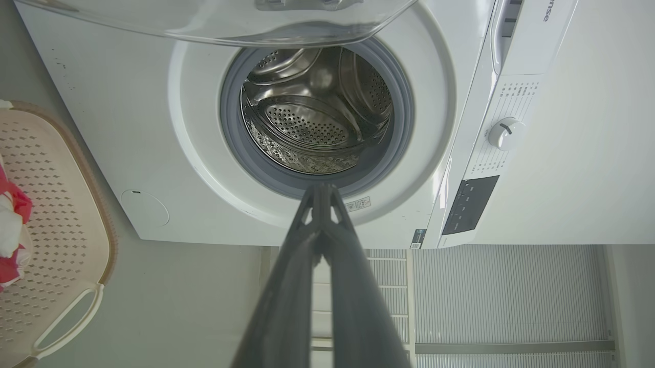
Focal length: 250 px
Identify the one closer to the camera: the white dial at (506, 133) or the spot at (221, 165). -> Looks like the white dial at (506, 133).
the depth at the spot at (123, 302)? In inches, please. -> I'd estimate 24.2 in.
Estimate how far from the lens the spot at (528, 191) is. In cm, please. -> Somewhere near 54.7 cm.
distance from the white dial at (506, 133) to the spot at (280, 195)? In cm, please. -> I'd say 43.9 cm.
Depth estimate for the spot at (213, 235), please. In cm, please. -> That's 60.4 cm.
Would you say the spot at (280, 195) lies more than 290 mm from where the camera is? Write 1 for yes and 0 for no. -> 1
